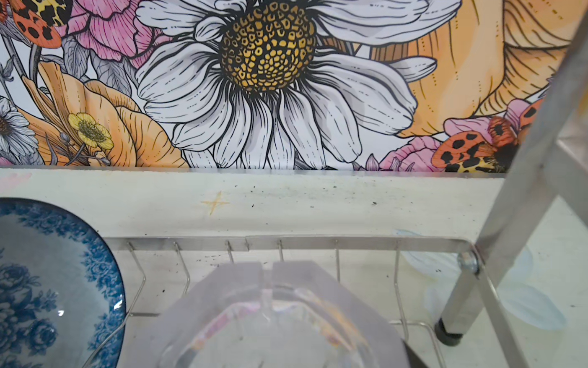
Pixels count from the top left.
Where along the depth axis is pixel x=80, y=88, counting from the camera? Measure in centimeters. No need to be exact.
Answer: 34 centimeters
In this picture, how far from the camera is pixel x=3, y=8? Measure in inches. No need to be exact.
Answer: 12 inches
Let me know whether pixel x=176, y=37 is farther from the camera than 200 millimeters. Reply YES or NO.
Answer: YES
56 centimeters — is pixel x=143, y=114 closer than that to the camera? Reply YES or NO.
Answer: YES
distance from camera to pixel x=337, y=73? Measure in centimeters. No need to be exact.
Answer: 29 centimeters
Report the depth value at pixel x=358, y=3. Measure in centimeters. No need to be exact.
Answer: 25 centimeters
